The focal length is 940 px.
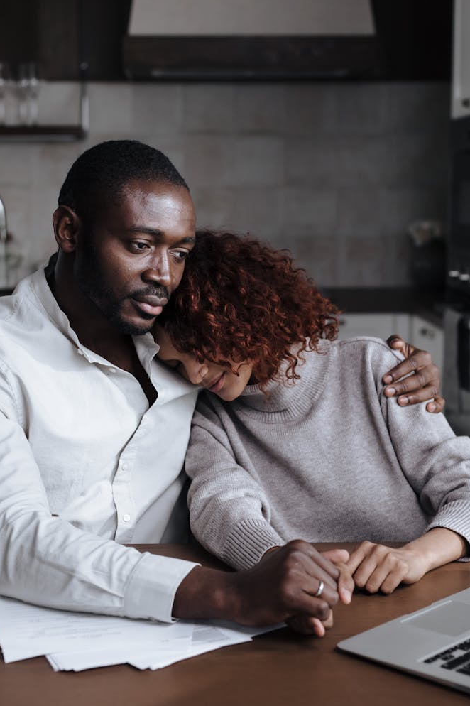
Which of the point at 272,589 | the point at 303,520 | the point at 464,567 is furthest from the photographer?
the point at 303,520

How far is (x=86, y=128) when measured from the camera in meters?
3.76

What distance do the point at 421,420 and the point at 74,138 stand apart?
2.51 meters

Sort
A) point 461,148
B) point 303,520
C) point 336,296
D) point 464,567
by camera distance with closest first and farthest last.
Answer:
point 464,567 < point 303,520 < point 461,148 < point 336,296

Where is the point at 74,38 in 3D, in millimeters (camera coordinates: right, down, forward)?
(-629, -1234, 3680)

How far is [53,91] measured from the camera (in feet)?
12.2

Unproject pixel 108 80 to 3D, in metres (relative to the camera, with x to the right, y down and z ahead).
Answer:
(-0.50, -1.09, 3.75)

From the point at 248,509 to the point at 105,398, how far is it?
0.86ft

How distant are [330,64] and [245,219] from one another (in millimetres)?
743

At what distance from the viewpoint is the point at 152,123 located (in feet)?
12.5

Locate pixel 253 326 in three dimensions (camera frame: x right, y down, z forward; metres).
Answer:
(0.03, -0.04, 1.40)

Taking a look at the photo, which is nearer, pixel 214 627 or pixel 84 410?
pixel 214 627

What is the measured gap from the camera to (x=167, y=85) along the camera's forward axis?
3789 mm

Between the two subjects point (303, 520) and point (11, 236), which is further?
point (11, 236)

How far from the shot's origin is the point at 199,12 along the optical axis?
3.41 meters

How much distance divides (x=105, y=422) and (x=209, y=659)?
475mm

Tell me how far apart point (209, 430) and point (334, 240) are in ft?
8.25

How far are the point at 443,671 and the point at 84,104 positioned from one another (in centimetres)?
320

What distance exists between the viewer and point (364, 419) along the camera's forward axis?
153 cm

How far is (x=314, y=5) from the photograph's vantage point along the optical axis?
3.44 meters

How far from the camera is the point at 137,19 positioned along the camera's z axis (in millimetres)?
3406

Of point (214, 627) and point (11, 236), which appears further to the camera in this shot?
point (11, 236)

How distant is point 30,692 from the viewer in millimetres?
908
